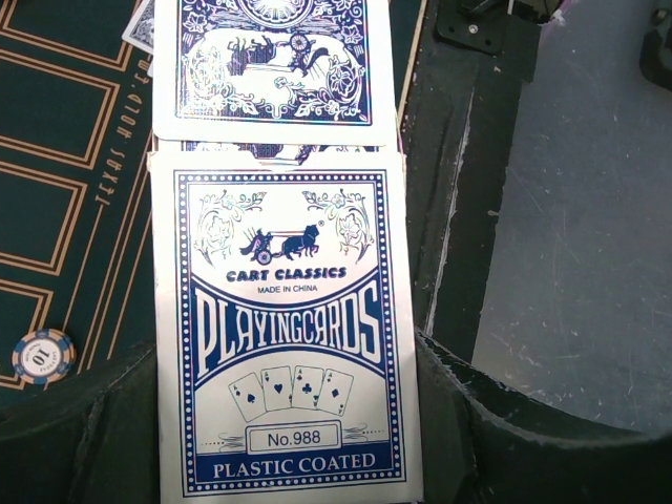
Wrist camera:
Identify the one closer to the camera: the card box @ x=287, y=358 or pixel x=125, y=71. card box @ x=287, y=358
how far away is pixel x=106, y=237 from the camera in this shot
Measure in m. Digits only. 0.36
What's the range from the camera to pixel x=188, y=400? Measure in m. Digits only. 0.10
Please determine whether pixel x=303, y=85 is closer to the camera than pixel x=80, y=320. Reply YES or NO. YES
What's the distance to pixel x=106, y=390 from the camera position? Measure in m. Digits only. 0.08
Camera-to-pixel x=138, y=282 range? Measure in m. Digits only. 0.37
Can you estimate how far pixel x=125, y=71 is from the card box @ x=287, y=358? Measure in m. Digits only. 0.37
